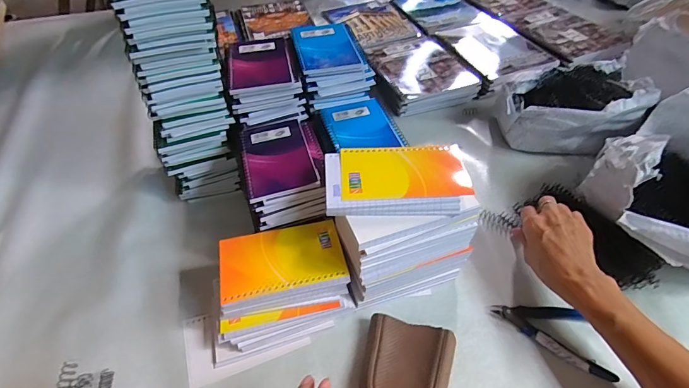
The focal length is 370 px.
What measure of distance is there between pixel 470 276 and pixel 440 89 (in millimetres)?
351

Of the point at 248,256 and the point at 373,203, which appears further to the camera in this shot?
the point at 248,256

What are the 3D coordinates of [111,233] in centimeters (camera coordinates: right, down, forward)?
(-32.6, 5.5, 52.4)

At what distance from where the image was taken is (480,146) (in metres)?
0.640

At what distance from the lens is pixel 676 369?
0.315 metres

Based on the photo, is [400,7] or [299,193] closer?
[299,193]

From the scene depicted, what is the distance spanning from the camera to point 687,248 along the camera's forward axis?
0.393 metres

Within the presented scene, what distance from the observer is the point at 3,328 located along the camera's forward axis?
0.424 m

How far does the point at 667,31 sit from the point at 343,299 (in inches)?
28.92

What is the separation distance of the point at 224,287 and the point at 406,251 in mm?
188

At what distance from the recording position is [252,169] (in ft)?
1.466

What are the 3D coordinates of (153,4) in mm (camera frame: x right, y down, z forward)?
(-196, -195, 385)

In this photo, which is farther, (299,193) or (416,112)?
(416,112)

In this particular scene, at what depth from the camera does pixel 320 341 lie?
0.413 metres

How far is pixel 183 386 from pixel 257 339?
0.084 metres

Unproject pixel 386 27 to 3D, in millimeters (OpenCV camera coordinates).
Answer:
(94, -371, 836)

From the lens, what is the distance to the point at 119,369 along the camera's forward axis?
1.282 feet

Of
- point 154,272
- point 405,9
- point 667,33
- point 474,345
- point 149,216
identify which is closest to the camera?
point 474,345

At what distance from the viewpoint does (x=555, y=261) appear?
15.80 inches

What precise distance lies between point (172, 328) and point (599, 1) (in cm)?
126.9

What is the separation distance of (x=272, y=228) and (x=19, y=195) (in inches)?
17.14

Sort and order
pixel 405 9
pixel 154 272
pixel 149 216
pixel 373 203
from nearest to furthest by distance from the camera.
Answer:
pixel 373 203 → pixel 154 272 → pixel 149 216 → pixel 405 9
